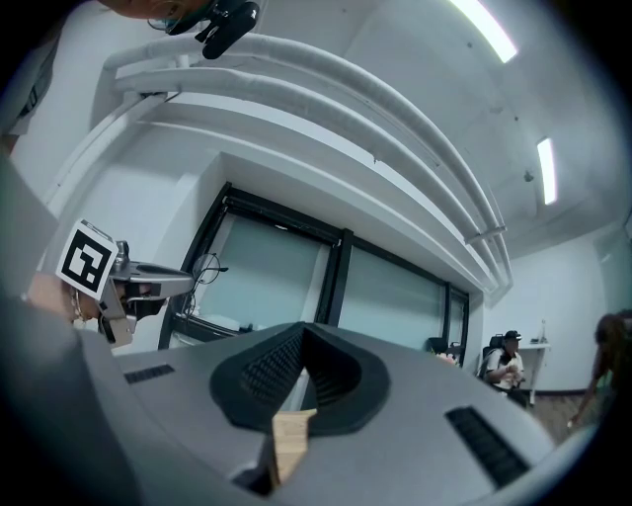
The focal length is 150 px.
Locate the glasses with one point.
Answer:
[207,264]

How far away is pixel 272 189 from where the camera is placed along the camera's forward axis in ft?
2.75

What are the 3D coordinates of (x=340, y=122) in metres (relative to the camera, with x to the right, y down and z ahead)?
(0.126, -0.604, 0.553)

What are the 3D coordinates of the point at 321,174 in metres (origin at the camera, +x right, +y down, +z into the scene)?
(0.050, -0.460, 0.816)

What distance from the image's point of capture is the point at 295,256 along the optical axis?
0.98m

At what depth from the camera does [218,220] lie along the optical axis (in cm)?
79.1

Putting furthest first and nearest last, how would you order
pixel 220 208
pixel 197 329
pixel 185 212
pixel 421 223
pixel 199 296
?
pixel 421 223 > pixel 220 208 > pixel 199 296 > pixel 197 329 > pixel 185 212

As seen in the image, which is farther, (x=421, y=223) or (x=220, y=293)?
(x=421, y=223)

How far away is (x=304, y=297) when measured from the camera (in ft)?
3.05

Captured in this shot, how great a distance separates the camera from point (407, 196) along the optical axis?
35.15 inches

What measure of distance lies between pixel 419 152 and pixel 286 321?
6.909 feet

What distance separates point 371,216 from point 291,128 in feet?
2.24

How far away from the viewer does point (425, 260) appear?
119.1 cm

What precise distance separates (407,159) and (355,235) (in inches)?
24.77

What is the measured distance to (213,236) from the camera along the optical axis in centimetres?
78.5

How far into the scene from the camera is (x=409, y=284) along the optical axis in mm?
1308

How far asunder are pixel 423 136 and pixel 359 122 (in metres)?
0.31

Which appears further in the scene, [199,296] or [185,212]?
[199,296]
